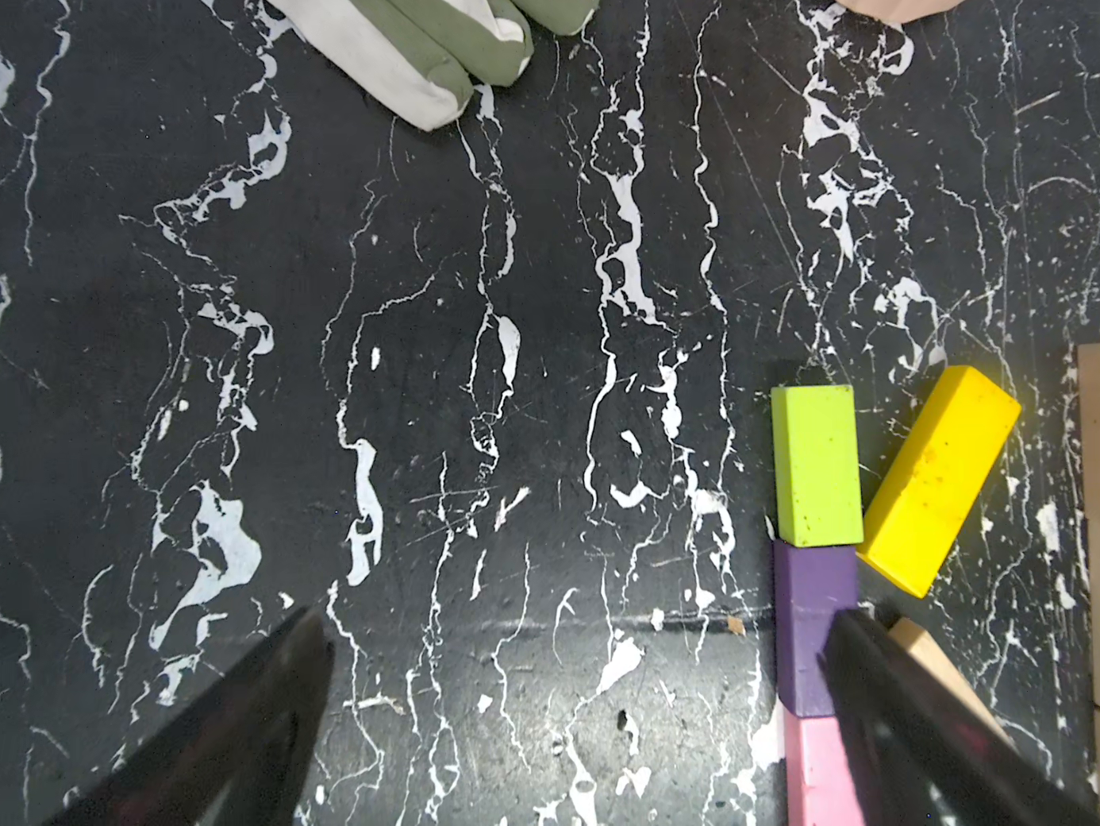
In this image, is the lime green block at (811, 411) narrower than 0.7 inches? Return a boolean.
False

